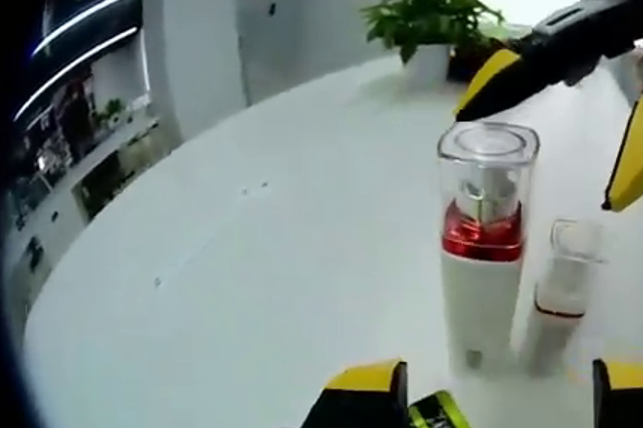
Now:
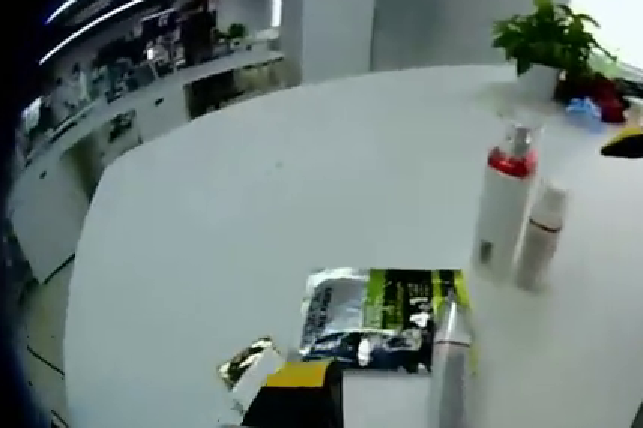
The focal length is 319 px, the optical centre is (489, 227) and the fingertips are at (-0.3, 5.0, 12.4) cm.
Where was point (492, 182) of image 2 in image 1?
[457, 267]
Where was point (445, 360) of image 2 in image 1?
out of view
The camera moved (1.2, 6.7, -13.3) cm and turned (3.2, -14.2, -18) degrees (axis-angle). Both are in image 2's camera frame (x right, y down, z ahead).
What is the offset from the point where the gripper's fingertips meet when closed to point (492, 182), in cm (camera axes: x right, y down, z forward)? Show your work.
Same point in image 1: (457, 267)
Lens distortion: small
With the camera's turn undone = (457, 267) rotated by (-3.2, 14.2, 18) degrees = (521, 286)
Shift in y = 286 − 182 = 104 px
Pixels from centre = 286 − 227 = 59 px
Depth = (focal length × move down − pixels from centre × move ahead) / shift = (319 × 6.7 − 59 × (-13.3)) / 104 = (2137.3 − (-784.7)) / 104 = 2922 / 104 = 28.1 cm
Right of the camera = (x − centre x) × depth / focal length = (492 − 489) × 28.1 / 319 = 0.3 cm
Down from the camera = (y − centre y) × depth / focal length = (182 − 227) × 28.1 / 319 = -4.0 cm
From the fingertips = (right, down, depth) − fingertips = (0.3, -4.0, 28.1) − (-0.3, 5.0, 12.4) = (0.6, -9.0, 15.7) cm
Is that point where the fingertips would close? no
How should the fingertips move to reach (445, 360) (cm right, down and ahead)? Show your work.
Same point in image 1: out of view, so can't triangulate
Depth by eye ≈ 21.4 cm
Right of the camera ≈ -3.2 cm
Down from the camera ≈ 9.6 cm
From the fingertips = (right, down, depth) − fingertips = (-3.2, 9.6, 21.4) − (-0.3, 5.0, 12.4) = (-2.9, 4.6, 9.0) cm
Is that point where the fingertips would close? no
